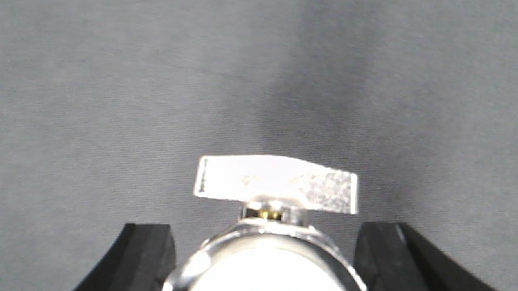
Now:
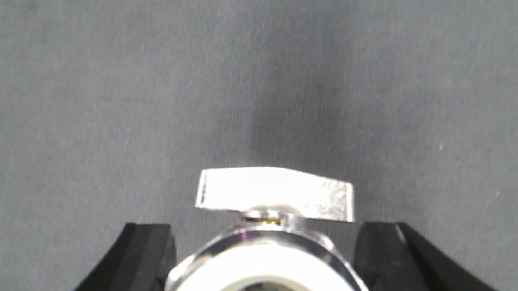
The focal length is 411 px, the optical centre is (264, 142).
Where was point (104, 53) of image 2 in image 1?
[211, 16]
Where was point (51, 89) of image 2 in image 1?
[153, 45]
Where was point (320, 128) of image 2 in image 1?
[428, 131]
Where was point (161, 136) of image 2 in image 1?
[259, 113]
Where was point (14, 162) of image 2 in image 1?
[108, 115]
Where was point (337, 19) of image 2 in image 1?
[463, 16]
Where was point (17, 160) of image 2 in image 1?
[110, 113]
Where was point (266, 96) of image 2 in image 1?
[375, 88]
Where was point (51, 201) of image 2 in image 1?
[140, 161]
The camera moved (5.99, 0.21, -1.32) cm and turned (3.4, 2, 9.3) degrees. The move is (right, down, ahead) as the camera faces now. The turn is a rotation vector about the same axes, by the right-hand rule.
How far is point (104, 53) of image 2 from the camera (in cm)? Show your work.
Same point in image 1: (211, 16)
Lens distortion: small
With the camera's turn undone = (211, 16) rotated by (-3.4, -2, -9.3) degrees = (180, 53)
Parallax in x = 180 − 104 = 76 px
Pixels from centre = 180 − 264 = -84 px
Depth = (focal length × move right − pixels from centre × move ahead) ÷ parallax = (411 × 5.99 − (-84) × (-1.32)) ÷ 76 = (2461.89 − 110.88) ÷ 76 = 2351.01 ÷ 76 = 30.9 cm
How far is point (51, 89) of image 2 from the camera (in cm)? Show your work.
Same point in image 1: (153, 45)
Lens distortion: small
With the camera's turn undone = (153, 45) rotated by (-3.4, -2, -9.3) degrees = (126, 90)
Parallax in x = 126 − 51 = 75 px
Pixels from centre = 126 − 264 = -138 px
Depth = (focal length × move right − pixels from centre × move ahead) ÷ parallax = (411 × 5.99 − (-138) × (-1.32)) ÷ 75 = (2461.89 − 182.16) ÷ 75 = 2279.73 ÷ 75 = 30.4 cm
